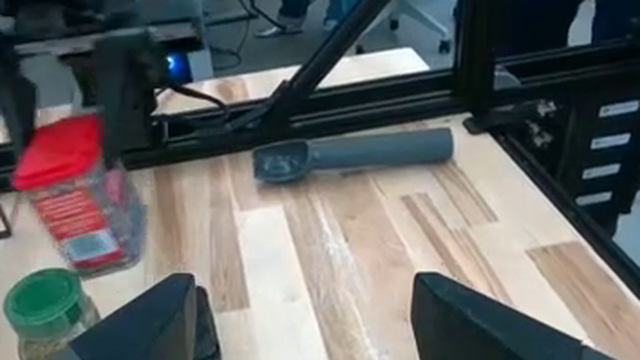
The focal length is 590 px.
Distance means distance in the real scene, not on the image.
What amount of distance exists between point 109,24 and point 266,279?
9.19 inches

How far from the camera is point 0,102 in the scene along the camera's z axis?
1.123 feet

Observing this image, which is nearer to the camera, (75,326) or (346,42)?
(75,326)

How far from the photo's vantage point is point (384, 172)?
58.8 cm

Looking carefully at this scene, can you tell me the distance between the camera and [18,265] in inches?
19.80

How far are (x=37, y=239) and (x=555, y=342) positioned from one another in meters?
0.544

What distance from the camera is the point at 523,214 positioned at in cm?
52.4

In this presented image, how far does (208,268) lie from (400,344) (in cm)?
17.1

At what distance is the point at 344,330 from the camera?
1.406ft

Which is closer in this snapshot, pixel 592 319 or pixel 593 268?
pixel 592 319

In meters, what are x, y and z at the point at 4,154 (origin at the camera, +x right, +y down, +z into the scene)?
(-0.355, -0.029, 0.625)

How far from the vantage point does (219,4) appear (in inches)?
132.86

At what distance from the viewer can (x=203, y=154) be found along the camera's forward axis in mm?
624

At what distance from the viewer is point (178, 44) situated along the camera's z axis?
366 millimetres

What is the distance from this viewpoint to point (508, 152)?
1.975 ft

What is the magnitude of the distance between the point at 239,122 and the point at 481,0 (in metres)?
0.268

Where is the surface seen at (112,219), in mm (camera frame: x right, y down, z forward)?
(-125, 24, 340)

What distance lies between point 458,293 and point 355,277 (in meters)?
0.380

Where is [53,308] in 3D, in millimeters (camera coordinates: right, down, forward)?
(-149, 72, 311)

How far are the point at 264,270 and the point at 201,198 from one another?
12.7cm

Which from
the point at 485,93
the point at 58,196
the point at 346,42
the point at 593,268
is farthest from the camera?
the point at 485,93

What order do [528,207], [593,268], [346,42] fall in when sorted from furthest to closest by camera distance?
[346,42] > [528,207] > [593,268]

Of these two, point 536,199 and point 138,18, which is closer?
point 138,18
